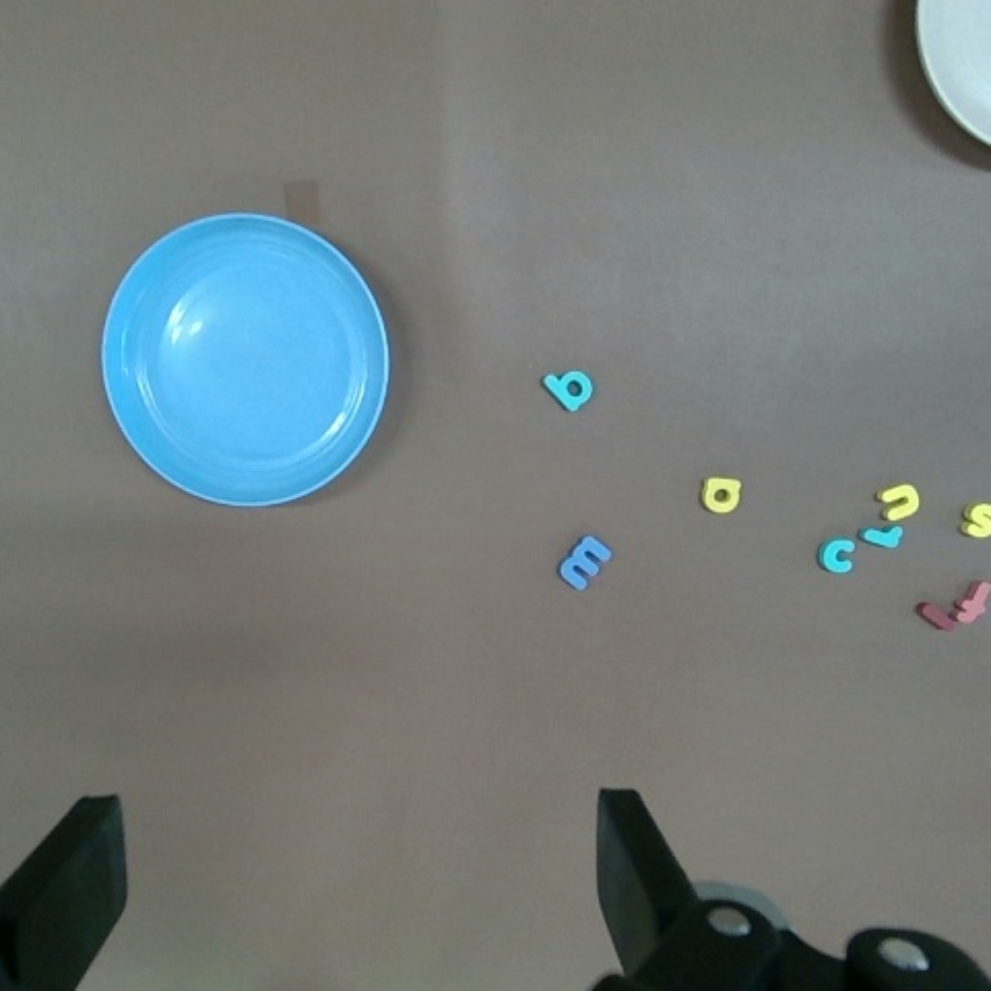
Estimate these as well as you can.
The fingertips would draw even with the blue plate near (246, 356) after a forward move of 41 centimetres.
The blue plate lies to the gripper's left.
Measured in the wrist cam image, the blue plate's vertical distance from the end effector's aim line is 13 centimetres up.
